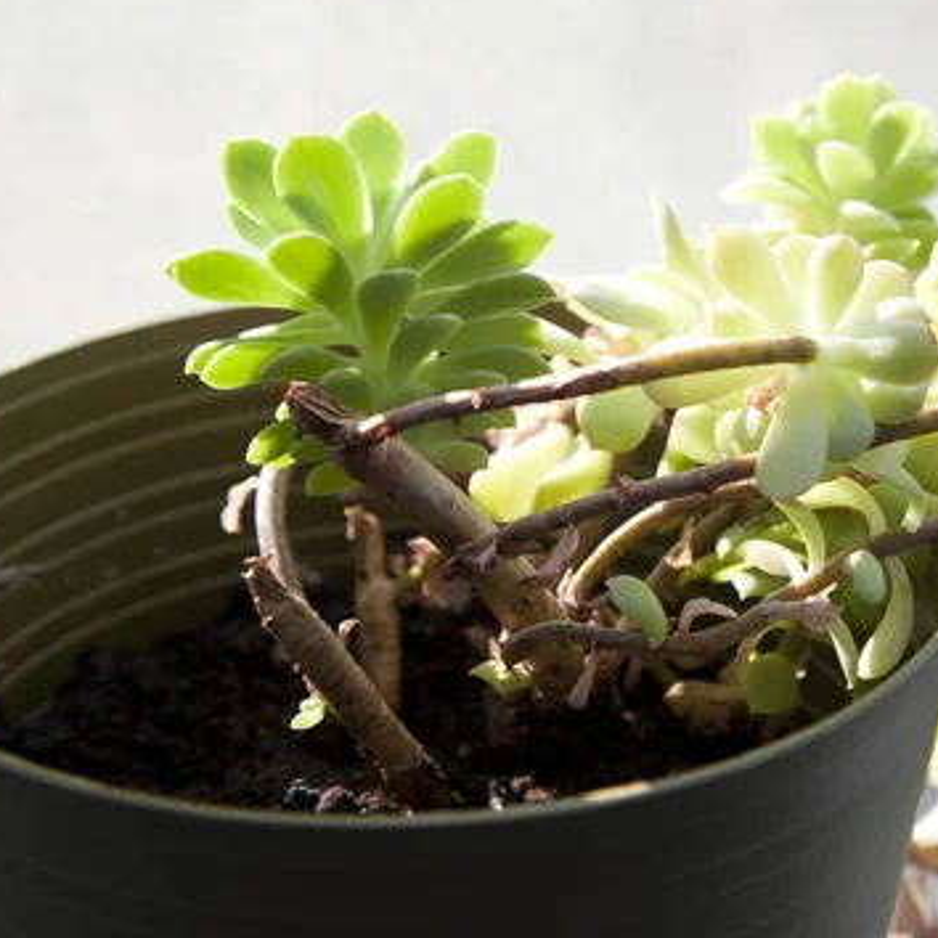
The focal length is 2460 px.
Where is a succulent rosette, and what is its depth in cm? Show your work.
Position in the image: (372, 282)
Edge pixels: (229, 218), (547, 364)
Size in the image = sqrt((547 - 229)**2 + (364 - 218)**2) = 350 px
Real size ~ 4.8 cm
Depth = focal length * real size / size in the image = 2460 * 4.8 / 350 = 33.7 cm
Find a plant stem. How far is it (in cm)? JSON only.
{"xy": [737, 467], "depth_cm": 33.4}
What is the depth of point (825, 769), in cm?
31.1
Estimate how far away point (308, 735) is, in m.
0.378
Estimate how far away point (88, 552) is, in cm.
39.9
